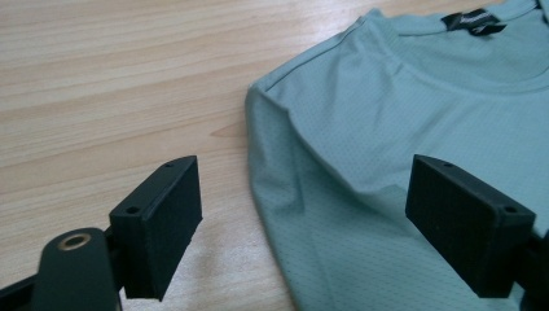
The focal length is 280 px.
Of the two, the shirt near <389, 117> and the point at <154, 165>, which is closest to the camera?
The point at <154, 165>
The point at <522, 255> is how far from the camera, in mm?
65 millimeters
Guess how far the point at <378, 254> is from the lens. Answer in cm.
13.3 centimeters
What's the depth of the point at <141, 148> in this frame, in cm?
15.0 centimeters
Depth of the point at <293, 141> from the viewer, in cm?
15.7 centimeters
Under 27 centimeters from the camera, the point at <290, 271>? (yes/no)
Yes
